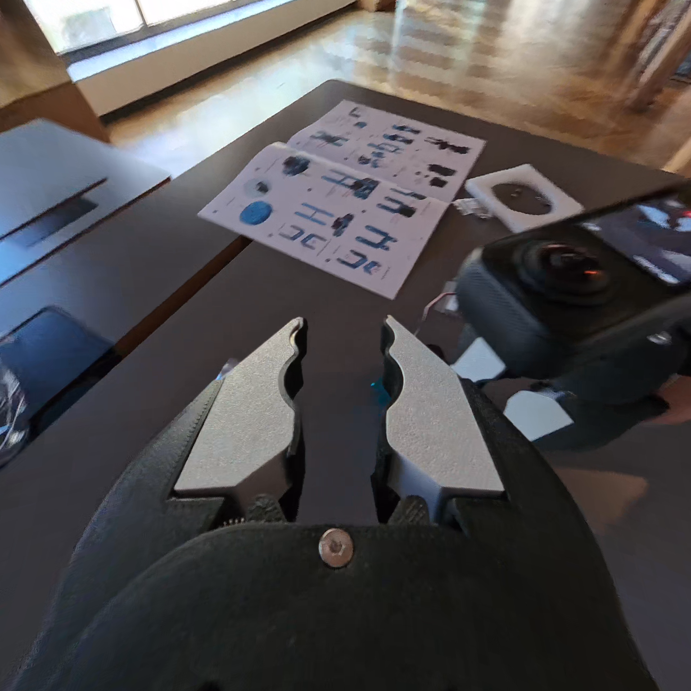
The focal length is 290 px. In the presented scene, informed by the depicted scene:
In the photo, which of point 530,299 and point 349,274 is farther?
point 349,274

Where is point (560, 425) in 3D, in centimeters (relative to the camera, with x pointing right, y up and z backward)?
(11.2, -4.2, -15.1)

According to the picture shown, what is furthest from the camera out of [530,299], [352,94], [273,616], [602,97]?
[602,97]

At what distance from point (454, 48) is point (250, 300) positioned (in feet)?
16.662

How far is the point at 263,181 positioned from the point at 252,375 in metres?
0.408

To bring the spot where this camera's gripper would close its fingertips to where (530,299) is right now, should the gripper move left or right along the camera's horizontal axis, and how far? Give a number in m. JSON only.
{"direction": "right", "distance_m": 0.050}

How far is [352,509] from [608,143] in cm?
384.2

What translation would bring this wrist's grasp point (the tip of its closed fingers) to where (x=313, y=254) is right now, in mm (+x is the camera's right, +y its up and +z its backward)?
(-39, 98, -203)

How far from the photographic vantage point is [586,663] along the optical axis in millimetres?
39

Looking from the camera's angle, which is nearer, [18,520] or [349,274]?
[18,520]

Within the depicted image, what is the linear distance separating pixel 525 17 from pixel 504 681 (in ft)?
23.055

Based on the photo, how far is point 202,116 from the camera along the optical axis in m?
2.524

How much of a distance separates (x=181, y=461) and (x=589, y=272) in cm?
11.3

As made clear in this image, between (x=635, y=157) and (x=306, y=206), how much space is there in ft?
11.758

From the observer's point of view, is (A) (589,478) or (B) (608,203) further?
(B) (608,203)

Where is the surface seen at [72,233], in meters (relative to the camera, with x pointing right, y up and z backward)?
(-0.825, 0.339, -0.875)

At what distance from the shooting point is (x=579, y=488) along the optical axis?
0.779 feet

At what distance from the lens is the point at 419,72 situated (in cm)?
317.6

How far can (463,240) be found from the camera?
0.381 m

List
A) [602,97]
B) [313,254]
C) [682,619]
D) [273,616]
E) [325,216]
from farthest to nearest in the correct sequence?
[602,97]
[325,216]
[313,254]
[682,619]
[273,616]

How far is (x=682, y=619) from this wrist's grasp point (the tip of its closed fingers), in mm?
312

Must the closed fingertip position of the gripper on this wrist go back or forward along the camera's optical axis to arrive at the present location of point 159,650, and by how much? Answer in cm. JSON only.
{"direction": "back", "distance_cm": 11.3}

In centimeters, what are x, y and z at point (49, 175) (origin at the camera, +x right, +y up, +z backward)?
(-105.7, 60.5, -103.4)

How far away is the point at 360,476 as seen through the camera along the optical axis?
0.234 m

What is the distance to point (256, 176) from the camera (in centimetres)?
41.7

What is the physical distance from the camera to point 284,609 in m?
0.043

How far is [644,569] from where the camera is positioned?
0.697 ft
